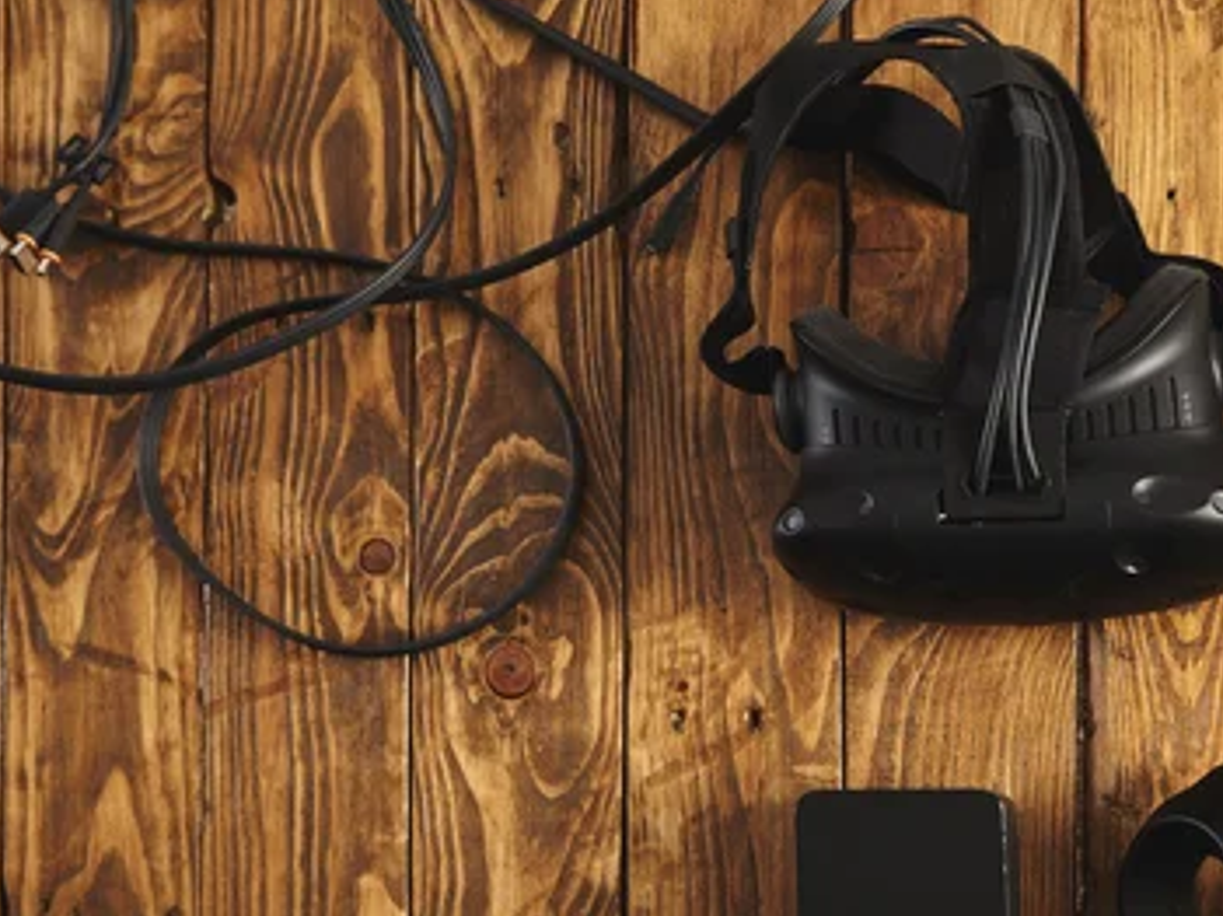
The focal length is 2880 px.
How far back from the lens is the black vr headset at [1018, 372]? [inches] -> ~40.0 in
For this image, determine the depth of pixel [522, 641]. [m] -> ~1.121 m
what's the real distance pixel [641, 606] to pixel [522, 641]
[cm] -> ~4.9 cm
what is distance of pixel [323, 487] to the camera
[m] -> ~1.127 m
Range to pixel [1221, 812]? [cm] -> ~105.1 cm
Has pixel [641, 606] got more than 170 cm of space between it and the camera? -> No
